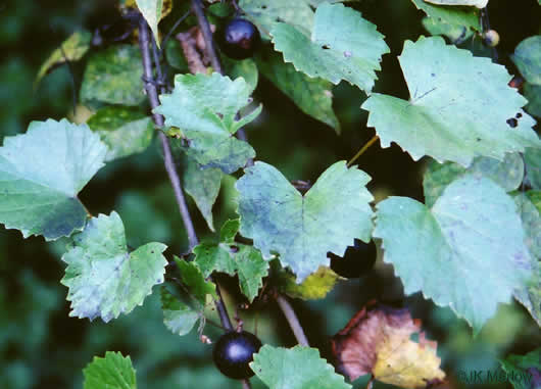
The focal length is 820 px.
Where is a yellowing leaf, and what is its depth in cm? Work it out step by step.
Position in the image: (387, 348)
Opposite edges: (340, 331), (444, 373)
Apparent size = √((444 − 340)² + (373 − 331)²) = 112 px
Actual size ≈ 5.5 cm
Distance = focal length × actual size / apparent size = 820 × 5.5 / 112 = 40.3 cm
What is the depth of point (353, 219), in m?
0.318
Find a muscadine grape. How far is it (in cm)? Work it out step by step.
Position in the image: (236, 353)
Opposite edges: (226, 375), (246, 332)
Apparent size = √((246 − 226)² + (375 − 332)²) = 47 px
Actual size ≈ 2.1 cm
Distance = focal length × actual size / apparent size = 820 × 2.1 / 47 = 36.6 cm
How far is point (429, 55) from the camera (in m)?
0.350
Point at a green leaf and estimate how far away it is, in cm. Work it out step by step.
Position in the image: (451, 106)
Opposite edges: (374, 94), (533, 125)
Apparent size = √((533 − 374)² + (125 − 94)²) = 162 px
Actual size ≈ 6.7 cm
Distance = focal length × actual size / apparent size = 820 × 6.7 / 162 = 33.9 cm
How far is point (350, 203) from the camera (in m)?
0.321
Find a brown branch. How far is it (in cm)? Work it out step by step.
Position in the image: (169, 157)
Opposite edges: (142, 16), (228, 329)
Apparent size = √((228 − 142)² + (329 − 16)²) = 325 px
Actual size ≈ 15.7 cm
Distance = focal length × actual size / apparent size = 820 × 15.7 / 325 = 39.6 cm
